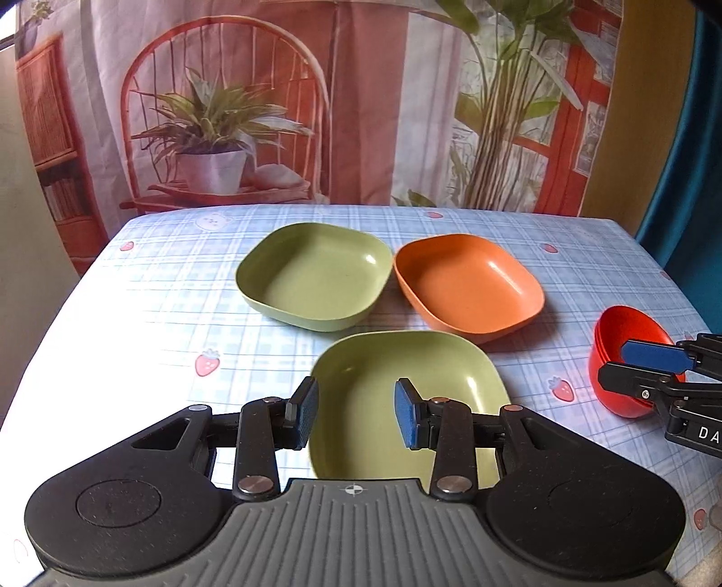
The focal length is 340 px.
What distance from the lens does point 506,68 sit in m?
0.40

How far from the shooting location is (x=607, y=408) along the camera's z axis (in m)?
0.24

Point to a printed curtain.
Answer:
(361, 113)

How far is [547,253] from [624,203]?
372 mm

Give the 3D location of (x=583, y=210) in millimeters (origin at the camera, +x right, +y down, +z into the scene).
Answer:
(469, -189, 552)

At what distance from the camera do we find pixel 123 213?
23.79 inches

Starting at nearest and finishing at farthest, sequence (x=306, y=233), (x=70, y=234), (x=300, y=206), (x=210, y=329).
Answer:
(x=210, y=329), (x=306, y=233), (x=300, y=206), (x=70, y=234)

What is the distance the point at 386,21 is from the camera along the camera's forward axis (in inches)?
14.68

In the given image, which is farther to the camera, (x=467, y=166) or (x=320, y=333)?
(x=467, y=166)

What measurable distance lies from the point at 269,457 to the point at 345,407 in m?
0.18

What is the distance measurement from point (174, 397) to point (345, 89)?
0.49 metres

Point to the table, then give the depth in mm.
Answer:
[158, 316], 310 mm

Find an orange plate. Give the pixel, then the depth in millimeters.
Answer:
(469, 285), 360 millimeters

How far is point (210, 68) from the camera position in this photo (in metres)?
0.42

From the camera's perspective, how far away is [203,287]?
345 mm

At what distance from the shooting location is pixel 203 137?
0.50m

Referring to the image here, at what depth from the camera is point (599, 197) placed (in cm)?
53.4

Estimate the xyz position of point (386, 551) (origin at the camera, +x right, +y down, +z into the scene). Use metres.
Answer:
(0.005, 0.040, 0.043)

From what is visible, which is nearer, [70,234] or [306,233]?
[306,233]

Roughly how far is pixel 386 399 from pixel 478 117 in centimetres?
48.3
